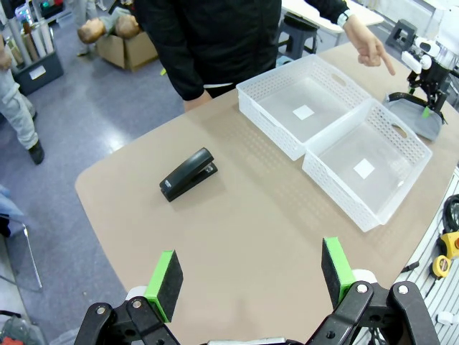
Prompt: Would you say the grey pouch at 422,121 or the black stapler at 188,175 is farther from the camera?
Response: the grey pouch

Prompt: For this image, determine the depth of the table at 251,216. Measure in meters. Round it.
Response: about 0.49 m

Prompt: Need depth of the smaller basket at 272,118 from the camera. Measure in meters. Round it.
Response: about 0.52 m

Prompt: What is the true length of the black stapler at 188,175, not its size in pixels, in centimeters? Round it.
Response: about 12 cm

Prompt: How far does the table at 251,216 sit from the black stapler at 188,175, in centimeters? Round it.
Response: about 14 cm

